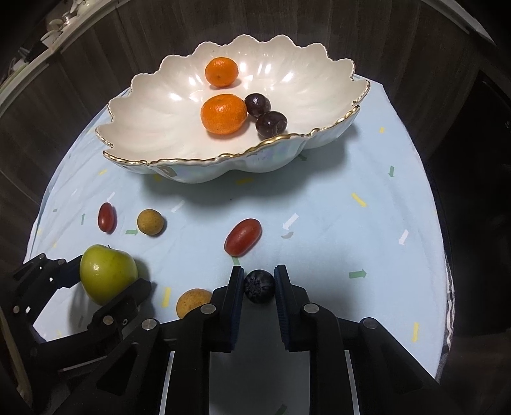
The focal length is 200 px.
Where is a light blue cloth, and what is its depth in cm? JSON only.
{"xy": [351, 223], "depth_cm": 14.3}
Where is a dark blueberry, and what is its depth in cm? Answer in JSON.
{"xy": [259, 285], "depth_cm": 11.3}
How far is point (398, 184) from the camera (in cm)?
15.2
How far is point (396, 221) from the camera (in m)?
0.137
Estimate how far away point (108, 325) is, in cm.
7.4
